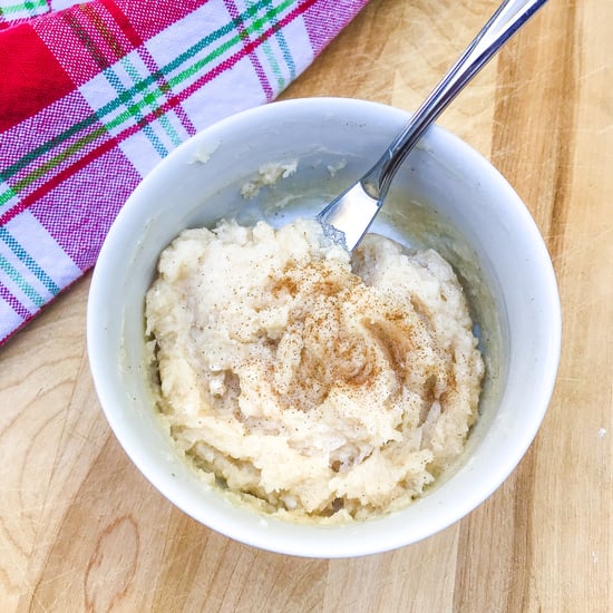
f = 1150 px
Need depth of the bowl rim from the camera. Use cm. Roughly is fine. 33
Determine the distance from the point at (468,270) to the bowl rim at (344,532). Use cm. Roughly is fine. 10
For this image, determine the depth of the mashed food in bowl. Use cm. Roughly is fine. 37
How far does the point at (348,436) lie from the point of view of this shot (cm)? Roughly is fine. 35
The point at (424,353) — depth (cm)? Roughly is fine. 36
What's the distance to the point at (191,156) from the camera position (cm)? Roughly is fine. 35
